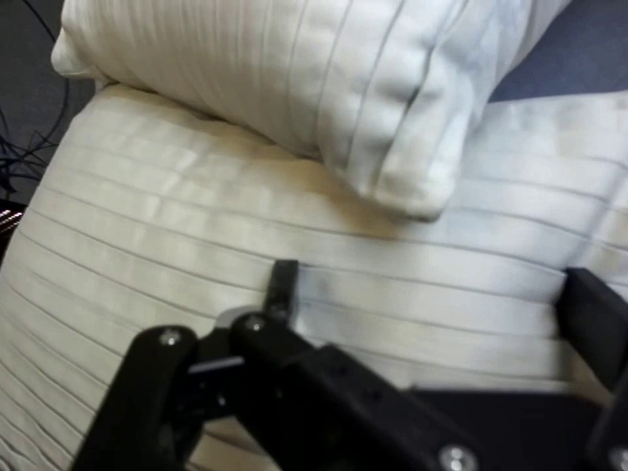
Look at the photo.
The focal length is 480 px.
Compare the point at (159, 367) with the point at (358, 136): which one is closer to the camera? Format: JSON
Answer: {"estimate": "point at (159, 367)"}
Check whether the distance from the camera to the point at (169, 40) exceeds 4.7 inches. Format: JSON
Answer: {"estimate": true}
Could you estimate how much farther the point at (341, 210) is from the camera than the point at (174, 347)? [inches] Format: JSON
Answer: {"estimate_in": 2.6}
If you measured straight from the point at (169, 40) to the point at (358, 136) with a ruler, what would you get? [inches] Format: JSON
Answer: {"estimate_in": 3.8}
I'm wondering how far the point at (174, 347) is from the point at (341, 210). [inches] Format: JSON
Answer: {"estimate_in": 3.3}
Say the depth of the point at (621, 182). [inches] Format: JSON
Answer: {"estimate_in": 5.9}
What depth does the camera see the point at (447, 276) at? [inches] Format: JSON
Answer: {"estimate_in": 6.0}
